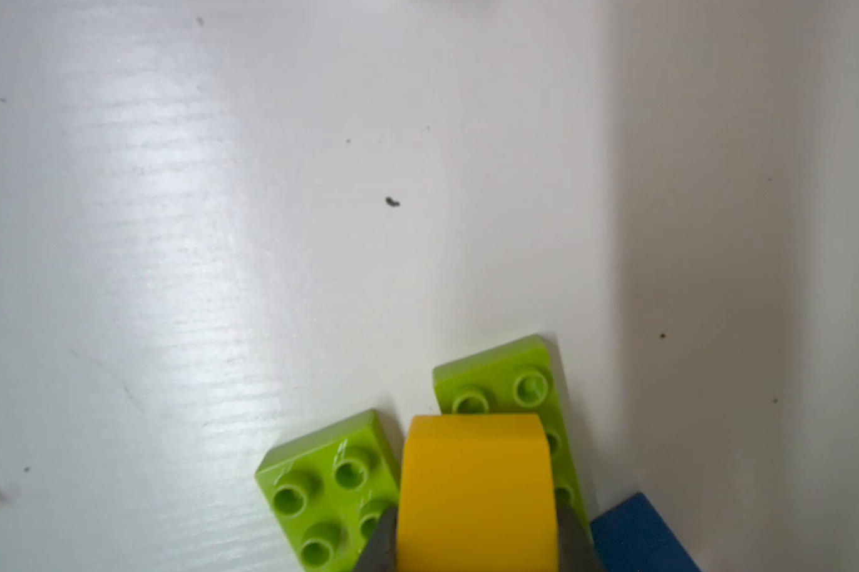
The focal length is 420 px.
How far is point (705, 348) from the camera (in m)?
0.13
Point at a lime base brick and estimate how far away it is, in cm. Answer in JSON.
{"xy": [327, 479], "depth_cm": 10.9}
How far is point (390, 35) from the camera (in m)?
0.10
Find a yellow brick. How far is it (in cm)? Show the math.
Pixel: (477, 526)
Edge pixels: (397, 535), (556, 533)
Size in the image = √((556 - 397)² + (535 - 533)²) = 159 px
Real size ≈ 3.1 cm
Depth = focal length × real size / size in the image = 420 × 3.1 / 159 = 8.2 cm
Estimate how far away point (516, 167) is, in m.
0.11
